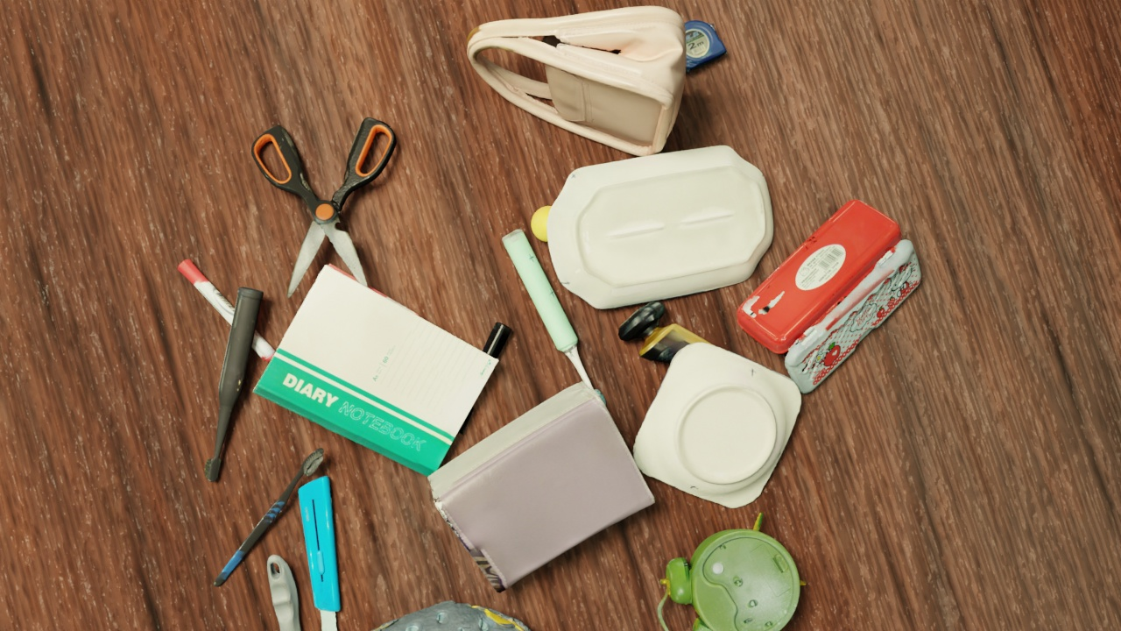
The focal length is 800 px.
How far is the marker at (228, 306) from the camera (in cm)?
88.4
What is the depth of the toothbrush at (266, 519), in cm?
86.0
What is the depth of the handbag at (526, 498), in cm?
84.9
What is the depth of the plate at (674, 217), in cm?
88.8
